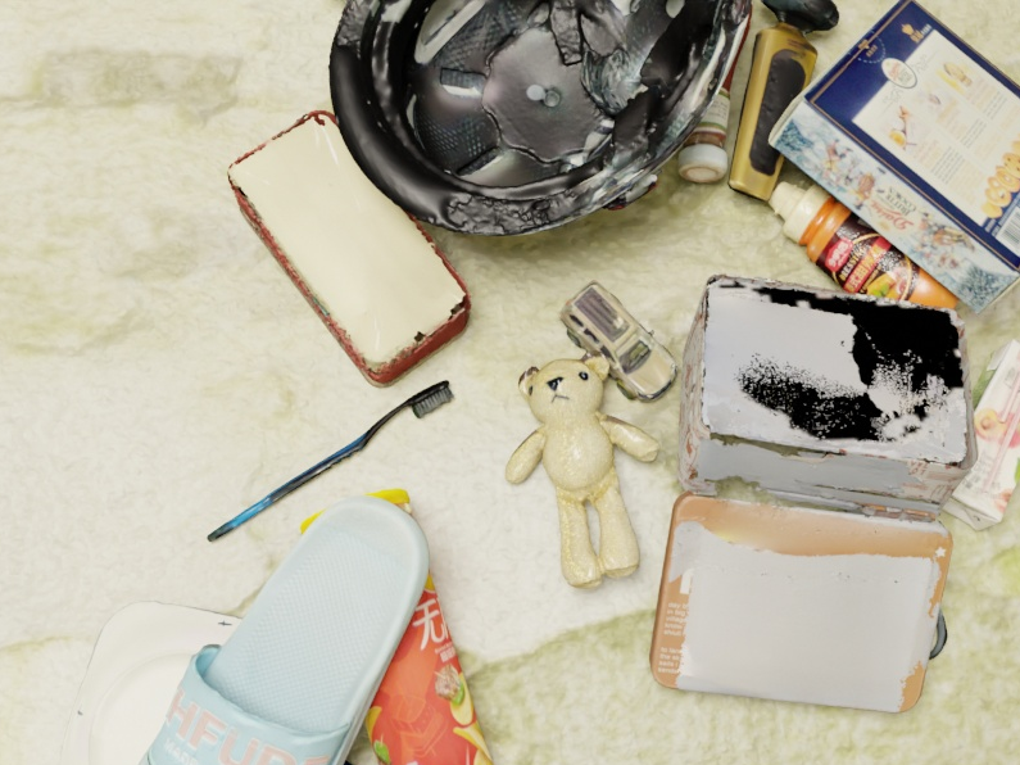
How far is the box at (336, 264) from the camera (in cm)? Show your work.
Endpoints: (270, 137), (434, 352)
Physical size ≈ 17.7 cm
Apparent size = √((434 - 270)² + (352 - 137)²) = 270 px
Focal length ≈ 1180 px
Distance = focal length × physical size / apparent size = 1180 × 17.7 / 270 = 77.4 cm
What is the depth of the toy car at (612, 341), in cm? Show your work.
Endpoints: (572, 297), (666, 391)
Physical size ≈ 9.0 cm
Apparent size = √((666 - 572)² + (391 - 297)²) = 133 px
Distance = focal length × physical size / apparent size = 1180 × 9.0 / 133 = 79.8 cm
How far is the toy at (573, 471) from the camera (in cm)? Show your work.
Endpoints: (522, 374), (637, 568)
Physical size ≈ 14.7 cm
Apparent size = √((637 - 522)² + (568 - 374)²) = 226 px
Distance = focal length × physical size / apparent size = 1180 × 14.7 / 226 = 76.8 cm
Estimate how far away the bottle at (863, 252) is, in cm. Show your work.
Endpoints: (780, 182), (932, 306)
Physical size ≈ 13.6 cm
Apparent size = √((932 - 780)² + (306 - 182)²) = 196 px
Distance = focal length × physical size / apparent size = 1180 × 13.6 / 196 = 81.9 cm
